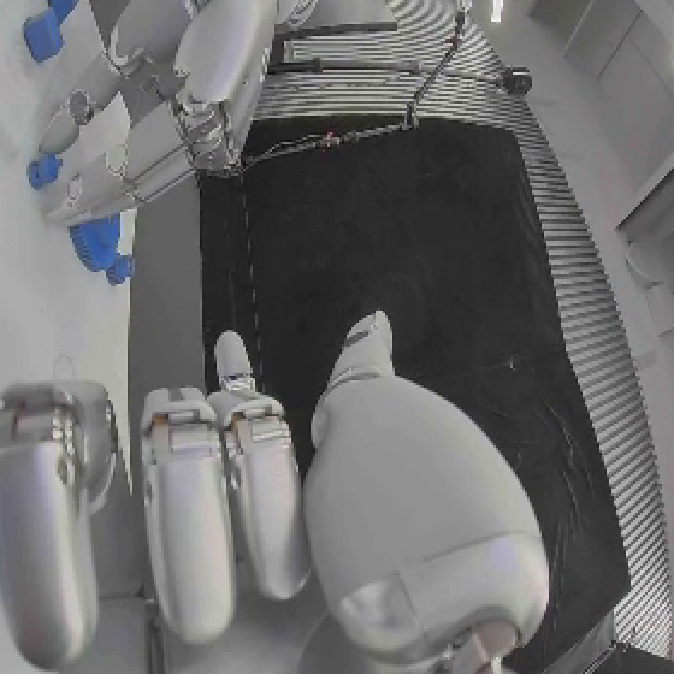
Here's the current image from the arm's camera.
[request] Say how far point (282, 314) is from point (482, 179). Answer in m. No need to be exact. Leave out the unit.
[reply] 1.00
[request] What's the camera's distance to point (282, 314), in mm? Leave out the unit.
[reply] 1042
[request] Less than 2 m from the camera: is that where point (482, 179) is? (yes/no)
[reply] Yes
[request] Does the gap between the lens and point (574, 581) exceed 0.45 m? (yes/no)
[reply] Yes
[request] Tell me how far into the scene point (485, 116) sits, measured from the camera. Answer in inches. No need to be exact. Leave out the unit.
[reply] 58
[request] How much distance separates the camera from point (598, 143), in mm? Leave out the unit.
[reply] 1840
